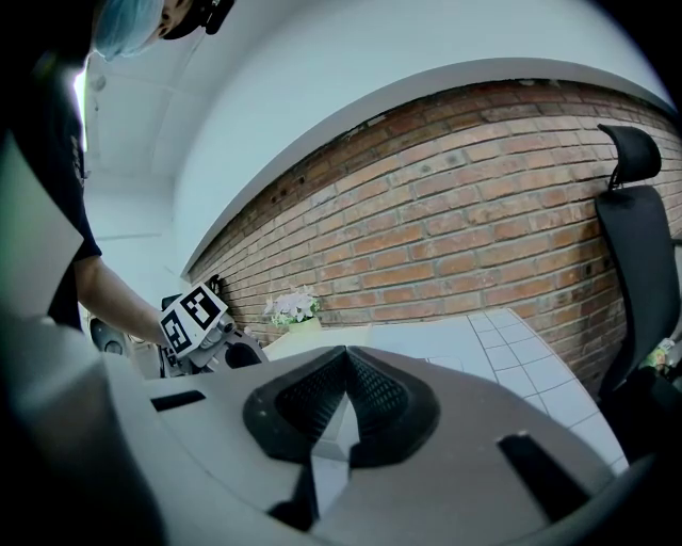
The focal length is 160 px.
(1) For my depth test, please say which of the surface at 478,217 and the surface at 211,355 is the farther object. Answer in a sentence.
Solution: It would be the surface at 478,217.
(2) I want to know how far the surface at 211,355 is from the surface at 478,217. Roughly is fine. Answer in a sentence.
Solution: That's roughly 65 cm.
(3) For this image, determine the depth of the surface at 289,153. Roughly is fine. Answer in a sentence.
Solution: I'd say 50 cm.
(4) Compute the depth of the surface at 407,191 in camera coordinates. Roughly is fine. Answer in a sentence.
Solution: The camera is 44 cm from the surface at 407,191.
(5) Seen from the camera, which is farther off, the surface at 261,369 or the surface at 272,278? Tell me briefly.
Solution: The surface at 272,278.
(6) the depth at the surface at 240,302? Roughly is fine. Tell me briefly.
Solution: Around 105 cm.
